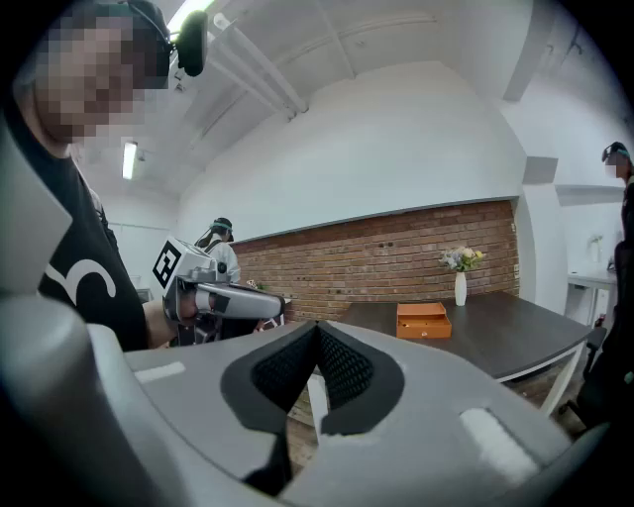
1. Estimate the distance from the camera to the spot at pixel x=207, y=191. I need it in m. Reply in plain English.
It's 2.32 m away.
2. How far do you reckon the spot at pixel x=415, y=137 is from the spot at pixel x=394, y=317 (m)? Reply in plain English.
Just about 1.29 m.
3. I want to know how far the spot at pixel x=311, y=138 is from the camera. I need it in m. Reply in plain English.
Close to 1.28 m.
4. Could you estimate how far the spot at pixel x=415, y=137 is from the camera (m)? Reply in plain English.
About 0.85 m from the camera.
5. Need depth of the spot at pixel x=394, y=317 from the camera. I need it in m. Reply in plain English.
Around 0.78 m.
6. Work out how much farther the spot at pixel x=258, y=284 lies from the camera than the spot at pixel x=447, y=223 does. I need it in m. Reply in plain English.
Around 0.84 m deeper.
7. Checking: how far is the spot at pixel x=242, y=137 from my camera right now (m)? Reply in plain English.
The camera is 1.90 m from the spot at pixel x=242, y=137.
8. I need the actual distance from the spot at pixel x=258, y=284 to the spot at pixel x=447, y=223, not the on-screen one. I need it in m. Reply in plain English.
1.96 m
